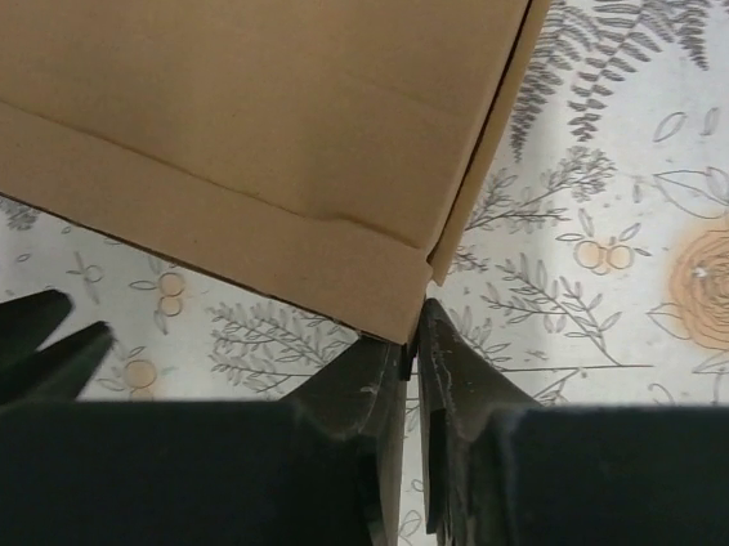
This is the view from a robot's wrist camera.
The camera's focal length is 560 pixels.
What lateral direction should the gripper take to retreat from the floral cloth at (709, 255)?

left

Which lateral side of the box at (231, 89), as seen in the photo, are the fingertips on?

right

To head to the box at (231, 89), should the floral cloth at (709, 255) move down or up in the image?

up

